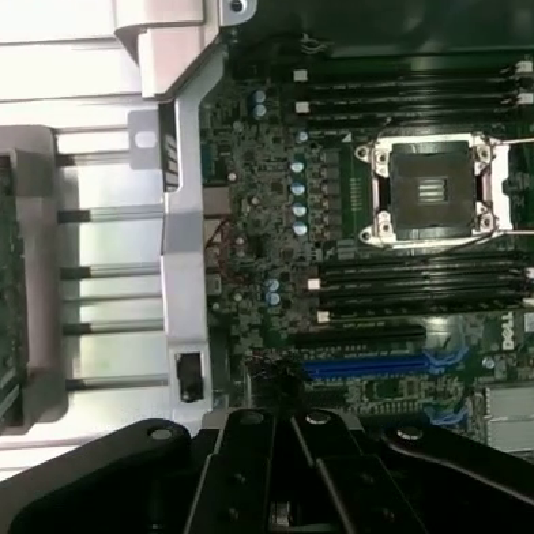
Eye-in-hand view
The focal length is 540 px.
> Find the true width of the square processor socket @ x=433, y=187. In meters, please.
Around 0.059 m.
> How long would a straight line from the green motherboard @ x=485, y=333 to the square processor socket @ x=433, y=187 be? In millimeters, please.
Around 107 mm.
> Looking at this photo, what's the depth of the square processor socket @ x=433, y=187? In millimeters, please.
Around 362 mm.
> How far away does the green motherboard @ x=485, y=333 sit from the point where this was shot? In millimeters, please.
Around 368 mm.
